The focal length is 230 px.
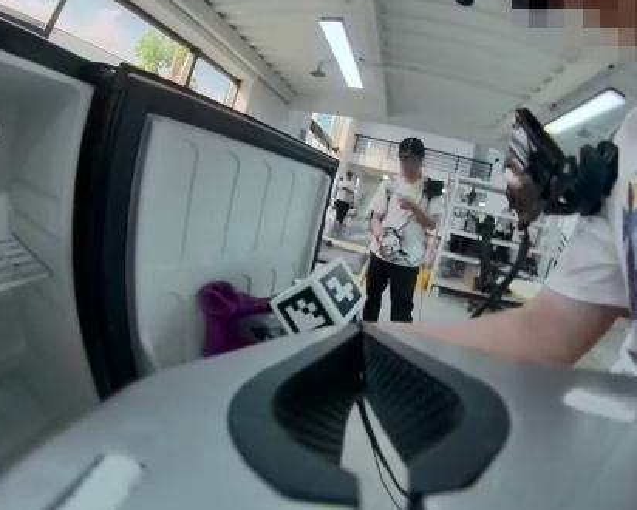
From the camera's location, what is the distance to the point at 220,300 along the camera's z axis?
30.2cm

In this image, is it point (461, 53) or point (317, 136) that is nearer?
point (461, 53)

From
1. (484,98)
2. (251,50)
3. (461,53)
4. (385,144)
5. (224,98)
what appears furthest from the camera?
(385,144)

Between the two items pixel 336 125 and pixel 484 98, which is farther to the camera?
pixel 336 125

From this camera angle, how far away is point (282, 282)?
41.3 centimetres

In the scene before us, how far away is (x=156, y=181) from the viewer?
0.187 metres

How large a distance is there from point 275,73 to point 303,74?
0.478m

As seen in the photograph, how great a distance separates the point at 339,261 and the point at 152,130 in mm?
238

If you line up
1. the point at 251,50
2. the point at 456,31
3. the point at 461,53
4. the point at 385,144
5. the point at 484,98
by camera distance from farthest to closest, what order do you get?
1. the point at 385,144
2. the point at 251,50
3. the point at 484,98
4. the point at 461,53
5. the point at 456,31

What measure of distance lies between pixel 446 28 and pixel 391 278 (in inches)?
83.95

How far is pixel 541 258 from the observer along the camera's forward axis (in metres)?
2.682

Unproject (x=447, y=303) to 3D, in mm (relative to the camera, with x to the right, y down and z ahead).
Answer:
(1633, 680, 2731)

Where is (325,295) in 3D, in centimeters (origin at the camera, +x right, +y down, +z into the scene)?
(0.7, 4.3, 24.7)

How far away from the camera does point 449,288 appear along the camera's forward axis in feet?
9.882

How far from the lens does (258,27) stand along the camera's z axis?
1825 mm

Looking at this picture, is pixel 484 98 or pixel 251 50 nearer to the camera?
pixel 484 98

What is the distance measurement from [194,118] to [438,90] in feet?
10.548

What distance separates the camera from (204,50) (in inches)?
81.16

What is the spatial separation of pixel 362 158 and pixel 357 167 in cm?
17.2

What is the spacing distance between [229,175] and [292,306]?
0.547 feet

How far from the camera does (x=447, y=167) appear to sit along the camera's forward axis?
3209 millimetres

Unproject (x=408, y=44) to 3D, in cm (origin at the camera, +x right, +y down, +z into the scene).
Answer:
(82.1, -202.5, 155.9)

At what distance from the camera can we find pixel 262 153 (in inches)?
11.15
